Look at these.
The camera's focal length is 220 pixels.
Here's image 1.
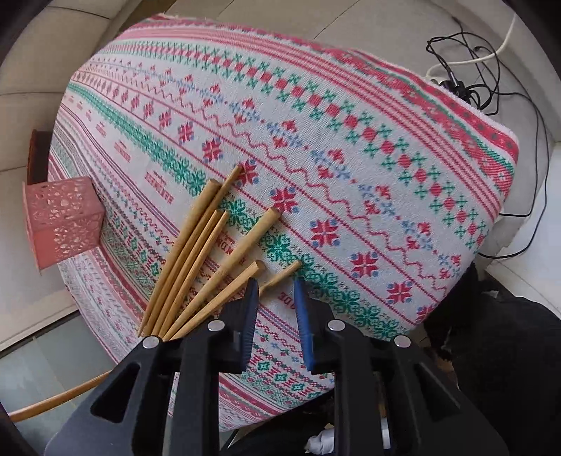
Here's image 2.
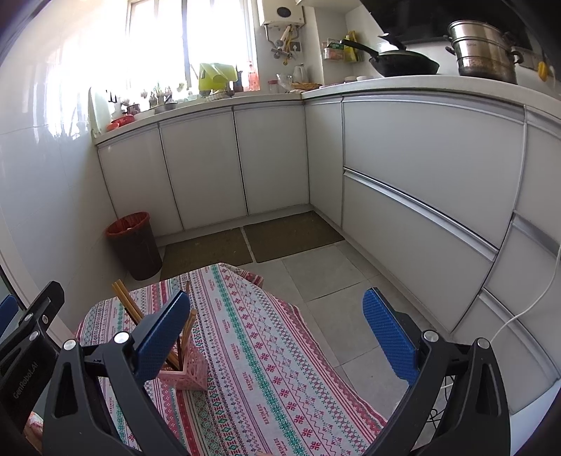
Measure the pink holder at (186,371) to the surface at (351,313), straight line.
60.9 centimeters

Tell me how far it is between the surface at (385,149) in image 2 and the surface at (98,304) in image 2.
Close to 102.5 centimeters.

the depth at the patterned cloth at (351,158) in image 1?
Its depth is about 10.7 centimeters.

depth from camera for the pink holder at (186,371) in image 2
Approximately 23.8 centimeters.

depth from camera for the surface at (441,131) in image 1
I'd say 8.4 centimeters.

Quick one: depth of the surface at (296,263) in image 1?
It's 13.0 centimeters away.

